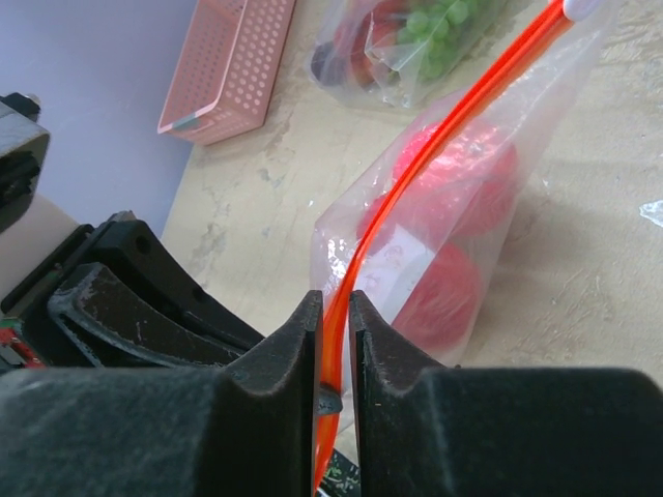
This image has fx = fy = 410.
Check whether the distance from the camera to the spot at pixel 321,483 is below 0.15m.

no

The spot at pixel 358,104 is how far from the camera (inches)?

18.5in

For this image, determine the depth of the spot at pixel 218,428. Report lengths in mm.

36mm

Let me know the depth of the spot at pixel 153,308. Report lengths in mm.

162mm

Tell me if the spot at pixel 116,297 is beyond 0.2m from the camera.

no

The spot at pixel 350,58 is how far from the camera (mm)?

422mm

